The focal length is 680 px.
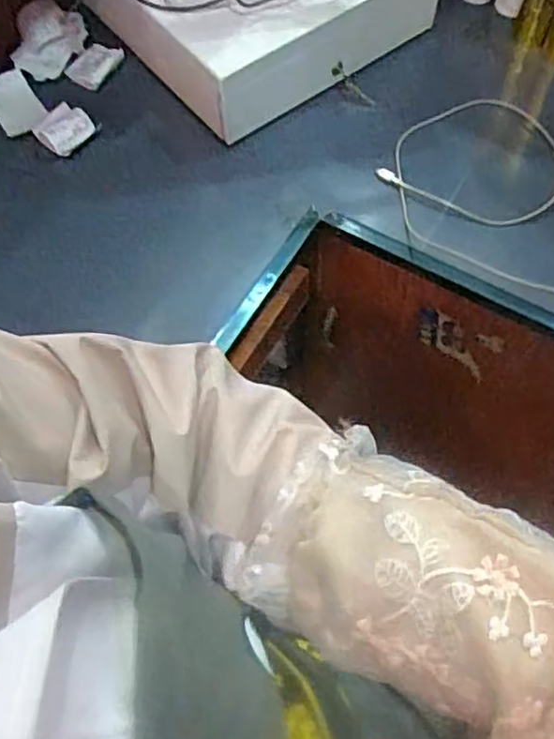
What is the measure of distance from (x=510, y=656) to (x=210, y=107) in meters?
0.711

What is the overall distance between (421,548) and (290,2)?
2.202 feet

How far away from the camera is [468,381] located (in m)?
0.928

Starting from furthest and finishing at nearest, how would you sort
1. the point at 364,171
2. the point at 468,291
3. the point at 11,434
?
the point at 364,171
the point at 468,291
the point at 11,434

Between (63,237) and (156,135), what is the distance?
0.170 metres

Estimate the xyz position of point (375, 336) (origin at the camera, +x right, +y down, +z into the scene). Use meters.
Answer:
(0.135, -0.046, 0.935)

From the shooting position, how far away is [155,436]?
12.23 inches

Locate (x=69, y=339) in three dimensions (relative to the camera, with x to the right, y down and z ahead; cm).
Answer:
(-9.3, -1.3, 31.0)

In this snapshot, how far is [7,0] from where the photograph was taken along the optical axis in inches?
33.36

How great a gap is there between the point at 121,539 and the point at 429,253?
22.32 inches

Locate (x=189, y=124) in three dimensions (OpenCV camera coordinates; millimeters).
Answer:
(-106, -300, 838)

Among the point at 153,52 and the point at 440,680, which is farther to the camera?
the point at 153,52

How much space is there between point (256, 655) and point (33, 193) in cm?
69.1

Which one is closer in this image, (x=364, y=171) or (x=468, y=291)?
(x=468, y=291)

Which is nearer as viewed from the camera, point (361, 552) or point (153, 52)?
point (361, 552)

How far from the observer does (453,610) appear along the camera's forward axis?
0.264 metres

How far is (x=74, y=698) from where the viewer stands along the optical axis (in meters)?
0.218

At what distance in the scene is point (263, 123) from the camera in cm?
81.3

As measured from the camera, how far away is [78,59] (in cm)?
85.3

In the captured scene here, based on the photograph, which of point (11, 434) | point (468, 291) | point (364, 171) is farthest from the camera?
point (364, 171)

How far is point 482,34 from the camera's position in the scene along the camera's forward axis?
948 mm

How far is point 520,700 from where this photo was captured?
0.254 metres

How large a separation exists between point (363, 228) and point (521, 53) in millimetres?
341
